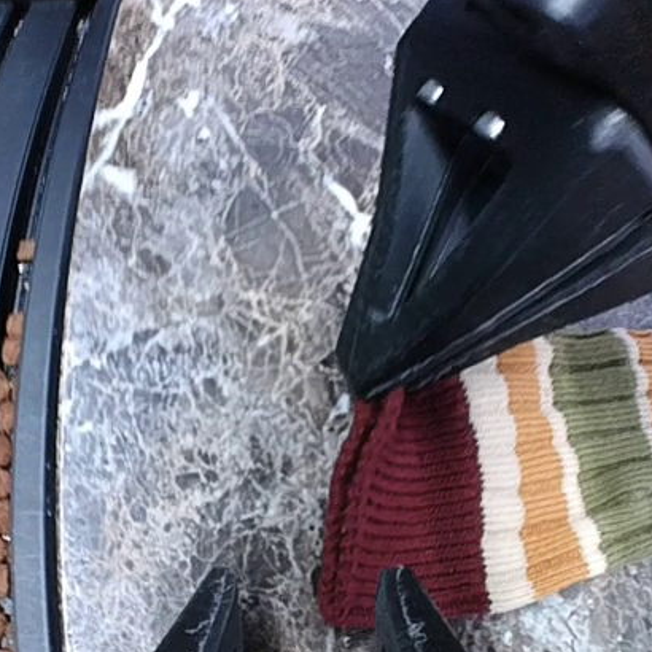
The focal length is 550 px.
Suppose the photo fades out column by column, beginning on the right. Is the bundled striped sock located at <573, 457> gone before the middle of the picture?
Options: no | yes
yes
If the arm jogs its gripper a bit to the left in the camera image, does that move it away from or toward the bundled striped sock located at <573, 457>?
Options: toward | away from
away from
